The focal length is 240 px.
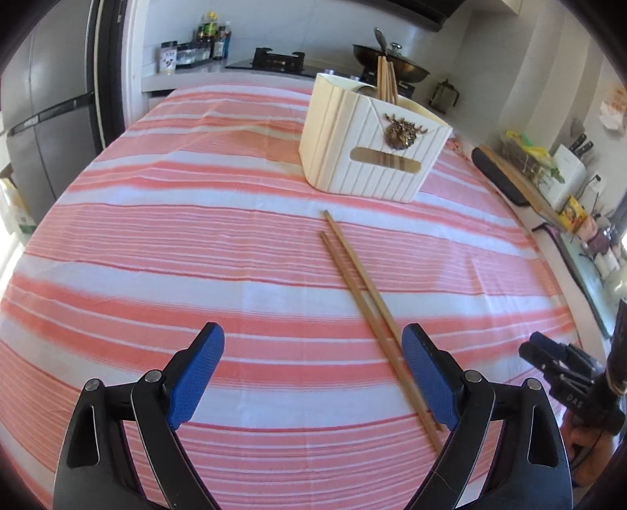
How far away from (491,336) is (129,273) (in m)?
0.35

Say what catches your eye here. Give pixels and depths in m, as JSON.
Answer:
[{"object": "striped cloth", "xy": [157, 235], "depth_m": 0.184}, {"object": "white holder", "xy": [368, 157], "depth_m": 0.244}]

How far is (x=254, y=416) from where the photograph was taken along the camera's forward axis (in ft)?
0.39

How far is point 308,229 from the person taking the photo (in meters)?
0.23

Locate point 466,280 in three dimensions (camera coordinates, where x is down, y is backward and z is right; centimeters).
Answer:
(2.5, -24.0, 18.1)

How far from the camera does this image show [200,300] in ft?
0.53

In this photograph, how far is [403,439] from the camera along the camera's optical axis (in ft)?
0.41

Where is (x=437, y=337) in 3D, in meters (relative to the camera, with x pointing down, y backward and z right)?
(0.068, -0.183, 0.110)

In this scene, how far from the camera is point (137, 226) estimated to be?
185 mm

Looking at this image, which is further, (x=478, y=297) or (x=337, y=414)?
(x=478, y=297)

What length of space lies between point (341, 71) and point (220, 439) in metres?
1.32

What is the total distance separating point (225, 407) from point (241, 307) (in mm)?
71

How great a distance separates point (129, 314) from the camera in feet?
0.45

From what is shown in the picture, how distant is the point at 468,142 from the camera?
576 millimetres

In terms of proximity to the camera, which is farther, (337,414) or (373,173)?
(373,173)

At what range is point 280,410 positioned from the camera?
0.13 metres

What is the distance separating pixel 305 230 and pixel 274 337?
0.11 metres

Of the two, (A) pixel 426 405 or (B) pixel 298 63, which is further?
(B) pixel 298 63
